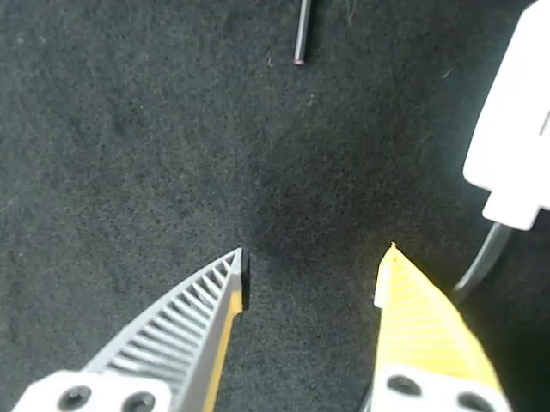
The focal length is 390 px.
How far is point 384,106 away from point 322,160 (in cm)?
2.4

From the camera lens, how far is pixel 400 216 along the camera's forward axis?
120mm

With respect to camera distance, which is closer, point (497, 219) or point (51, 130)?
point (497, 219)

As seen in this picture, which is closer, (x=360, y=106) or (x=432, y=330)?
(x=432, y=330)

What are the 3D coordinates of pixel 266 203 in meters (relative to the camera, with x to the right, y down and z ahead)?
(0.000, 0.001, 0.127)

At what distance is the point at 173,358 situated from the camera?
0.080m

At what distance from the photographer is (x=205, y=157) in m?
0.129

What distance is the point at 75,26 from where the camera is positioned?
5.11 inches

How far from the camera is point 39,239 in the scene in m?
0.148

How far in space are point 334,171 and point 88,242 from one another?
0.305 ft

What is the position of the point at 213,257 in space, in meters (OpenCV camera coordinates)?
(-0.018, 0.020, 0.135)

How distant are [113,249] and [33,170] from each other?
41mm

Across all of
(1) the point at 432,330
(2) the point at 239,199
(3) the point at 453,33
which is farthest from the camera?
(2) the point at 239,199

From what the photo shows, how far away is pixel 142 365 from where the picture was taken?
3.05 inches

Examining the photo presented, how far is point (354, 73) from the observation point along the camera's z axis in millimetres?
115

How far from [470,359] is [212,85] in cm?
10.0

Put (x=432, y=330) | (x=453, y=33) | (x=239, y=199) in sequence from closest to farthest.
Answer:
1. (x=432, y=330)
2. (x=453, y=33)
3. (x=239, y=199)

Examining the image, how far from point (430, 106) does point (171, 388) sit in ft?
0.320

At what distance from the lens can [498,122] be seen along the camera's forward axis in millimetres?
97

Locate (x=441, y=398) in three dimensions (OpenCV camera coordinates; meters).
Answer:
(0.030, 0.034, 0.067)

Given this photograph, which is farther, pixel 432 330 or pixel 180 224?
pixel 180 224

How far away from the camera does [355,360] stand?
0.131m

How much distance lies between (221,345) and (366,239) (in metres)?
0.056
